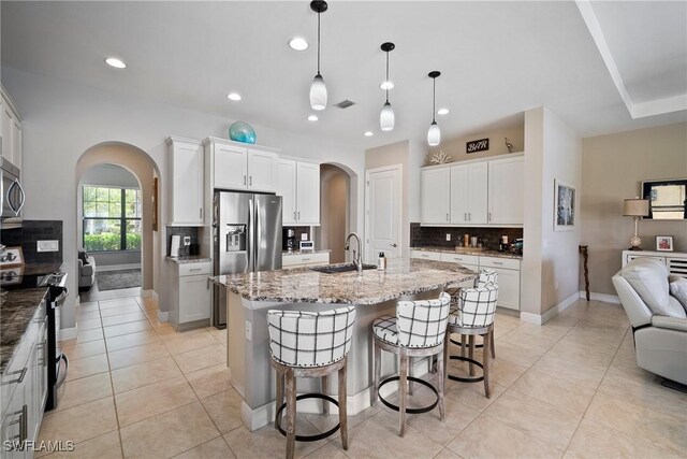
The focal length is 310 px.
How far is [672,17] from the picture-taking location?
2.54 m

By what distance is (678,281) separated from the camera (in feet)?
10.2

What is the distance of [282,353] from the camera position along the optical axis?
5.63ft

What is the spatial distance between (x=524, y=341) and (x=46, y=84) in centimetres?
597

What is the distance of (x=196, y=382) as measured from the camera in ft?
8.61

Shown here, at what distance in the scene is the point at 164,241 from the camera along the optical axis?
13.6ft

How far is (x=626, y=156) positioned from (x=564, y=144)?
1.24 metres

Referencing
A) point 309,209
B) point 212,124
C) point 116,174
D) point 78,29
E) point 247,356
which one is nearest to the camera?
point 247,356

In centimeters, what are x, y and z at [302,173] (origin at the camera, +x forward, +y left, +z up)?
(521, 69, 94)

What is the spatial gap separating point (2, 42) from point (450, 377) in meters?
4.83

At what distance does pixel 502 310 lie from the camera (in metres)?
4.57

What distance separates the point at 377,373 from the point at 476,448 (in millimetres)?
747

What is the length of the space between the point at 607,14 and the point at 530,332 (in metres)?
3.28

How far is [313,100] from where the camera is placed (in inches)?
89.3

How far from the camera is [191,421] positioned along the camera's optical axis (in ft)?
6.93

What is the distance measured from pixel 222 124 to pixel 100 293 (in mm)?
3936

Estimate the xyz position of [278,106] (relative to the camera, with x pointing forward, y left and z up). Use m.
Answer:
(4.12, 0.86, 1.62)

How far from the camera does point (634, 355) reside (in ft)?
10.4

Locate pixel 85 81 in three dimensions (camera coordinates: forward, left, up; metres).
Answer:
(3.42, 2.84, 1.63)

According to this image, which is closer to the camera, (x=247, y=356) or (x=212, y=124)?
(x=247, y=356)

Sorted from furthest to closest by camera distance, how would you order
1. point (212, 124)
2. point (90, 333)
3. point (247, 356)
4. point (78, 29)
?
point (212, 124), point (90, 333), point (78, 29), point (247, 356)

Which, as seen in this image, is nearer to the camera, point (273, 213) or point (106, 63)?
point (106, 63)

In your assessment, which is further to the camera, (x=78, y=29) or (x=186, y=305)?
(x=186, y=305)
